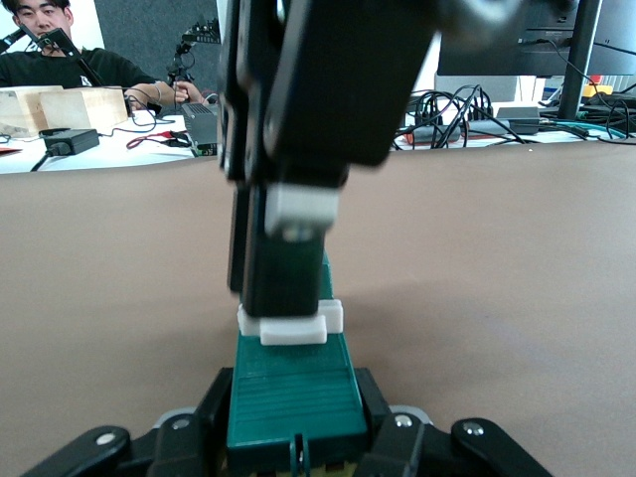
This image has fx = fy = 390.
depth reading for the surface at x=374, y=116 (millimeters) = 98
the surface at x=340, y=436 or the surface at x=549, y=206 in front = surface at x=340, y=436
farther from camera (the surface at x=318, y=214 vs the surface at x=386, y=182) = surface at x=386, y=182
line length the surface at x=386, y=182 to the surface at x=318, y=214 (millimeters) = 351
